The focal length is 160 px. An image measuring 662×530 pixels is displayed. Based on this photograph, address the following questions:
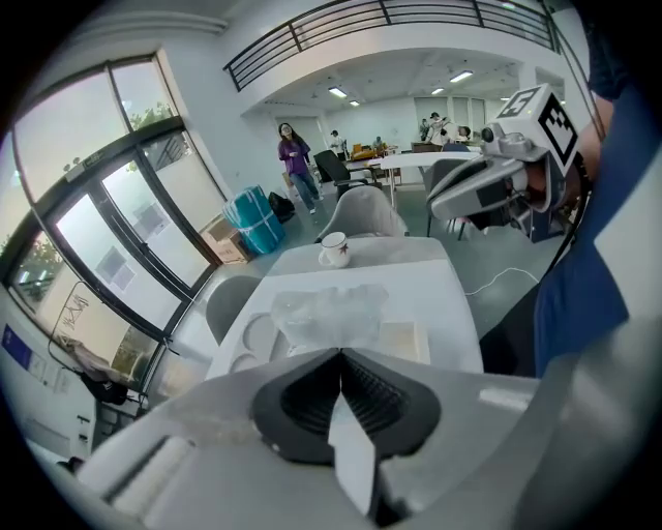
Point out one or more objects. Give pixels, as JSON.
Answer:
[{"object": "bag", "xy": [326, 312]}, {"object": "box", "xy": [411, 340]}]

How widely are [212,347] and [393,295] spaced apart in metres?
1.927

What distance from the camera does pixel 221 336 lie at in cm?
51.7

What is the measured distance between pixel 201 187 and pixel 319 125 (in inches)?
209.07

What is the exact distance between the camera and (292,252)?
65.0 cm

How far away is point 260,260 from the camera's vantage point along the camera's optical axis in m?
2.146

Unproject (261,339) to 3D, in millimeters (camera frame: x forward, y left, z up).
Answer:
(294, 155, -142)

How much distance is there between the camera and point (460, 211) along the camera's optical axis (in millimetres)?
125

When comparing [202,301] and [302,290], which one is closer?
[302,290]

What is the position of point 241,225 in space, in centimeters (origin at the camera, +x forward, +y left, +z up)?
(184.3, 124.4, 60.7)

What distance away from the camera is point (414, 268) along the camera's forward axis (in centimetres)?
40.6

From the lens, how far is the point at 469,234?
1.402 meters

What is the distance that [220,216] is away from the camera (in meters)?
2.424

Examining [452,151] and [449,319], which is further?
[452,151]

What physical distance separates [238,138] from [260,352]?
378.5 centimetres

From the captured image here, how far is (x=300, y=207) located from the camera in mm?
3247

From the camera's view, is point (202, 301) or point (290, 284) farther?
point (202, 301)

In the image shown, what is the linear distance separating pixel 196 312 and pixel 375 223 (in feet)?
8.457
